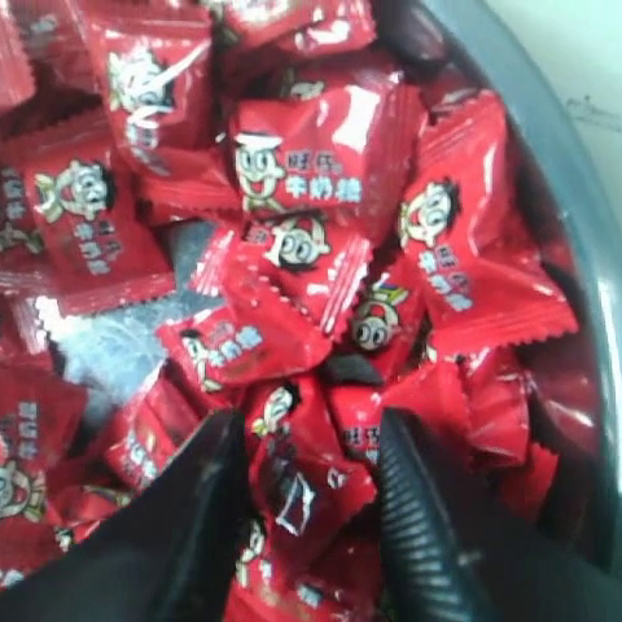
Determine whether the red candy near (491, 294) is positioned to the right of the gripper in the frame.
Yes.
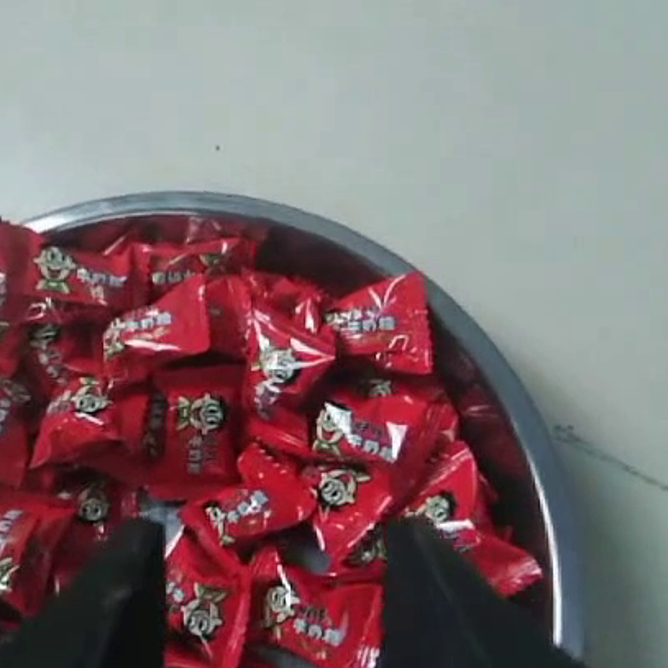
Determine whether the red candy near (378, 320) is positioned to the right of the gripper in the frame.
Yes.
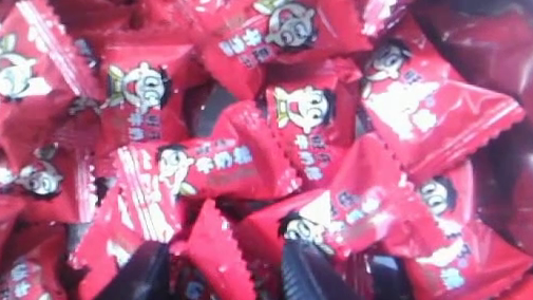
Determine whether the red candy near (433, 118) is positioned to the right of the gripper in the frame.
Yes.
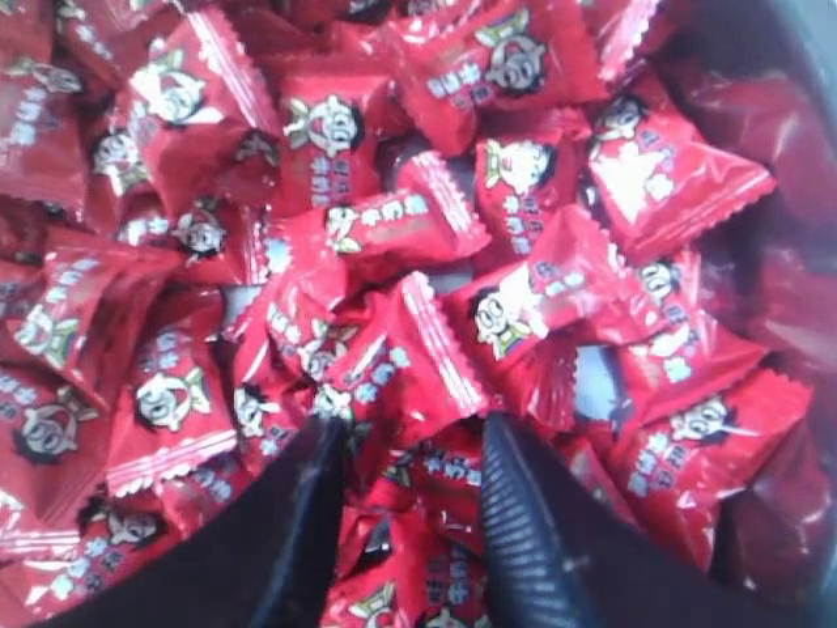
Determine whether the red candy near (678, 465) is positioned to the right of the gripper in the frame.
Yes.
